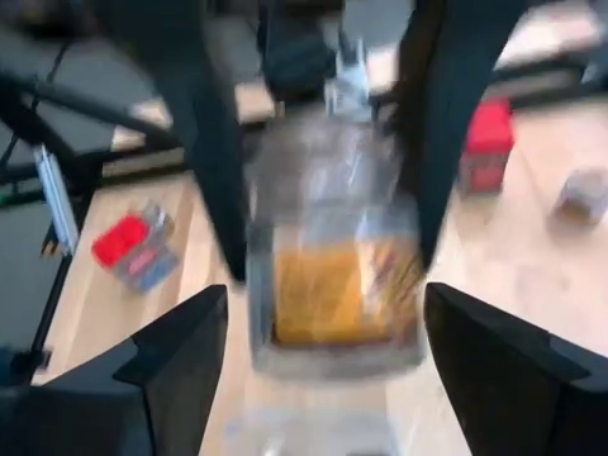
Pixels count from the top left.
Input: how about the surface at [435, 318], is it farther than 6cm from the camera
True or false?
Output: true
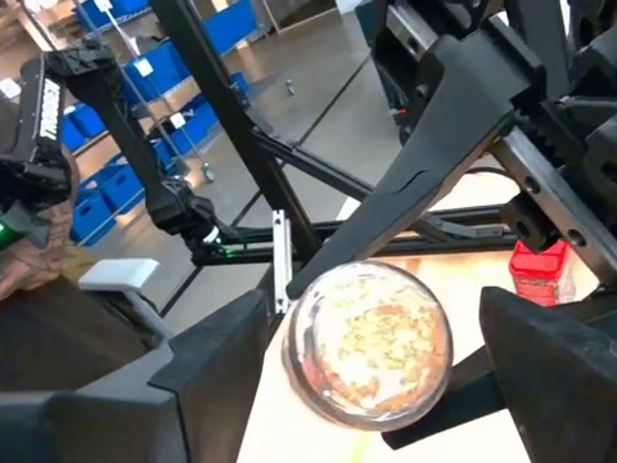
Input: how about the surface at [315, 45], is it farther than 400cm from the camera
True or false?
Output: true
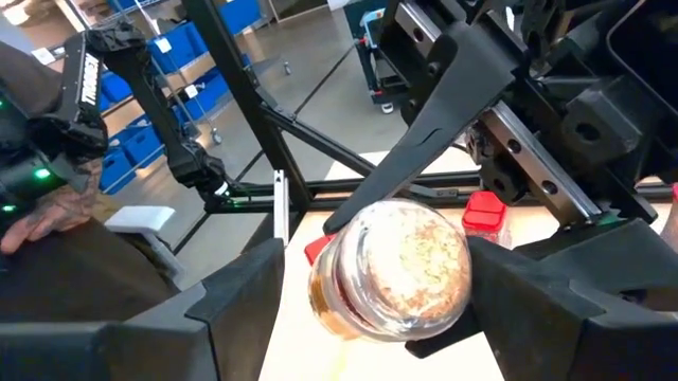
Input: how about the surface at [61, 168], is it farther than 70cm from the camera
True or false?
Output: false
